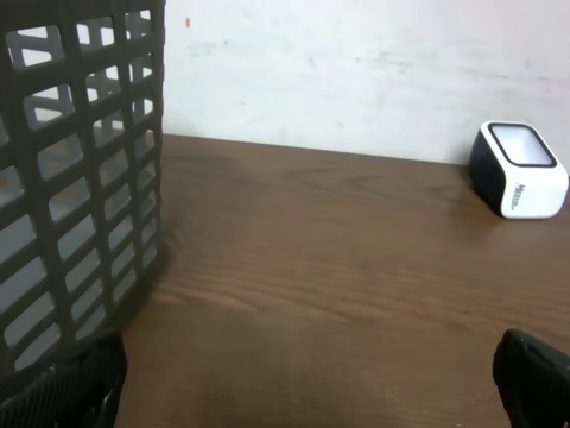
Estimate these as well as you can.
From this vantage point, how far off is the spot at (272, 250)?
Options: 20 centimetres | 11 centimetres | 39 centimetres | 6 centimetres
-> 39 centimetres
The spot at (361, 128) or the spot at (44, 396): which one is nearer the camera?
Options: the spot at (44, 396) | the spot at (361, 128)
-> the spot at (44, 396)
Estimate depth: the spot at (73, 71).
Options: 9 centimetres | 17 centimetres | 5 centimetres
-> 17 centimetres
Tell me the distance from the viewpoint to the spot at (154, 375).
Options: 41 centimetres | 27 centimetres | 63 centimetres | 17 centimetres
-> 27 centimetres
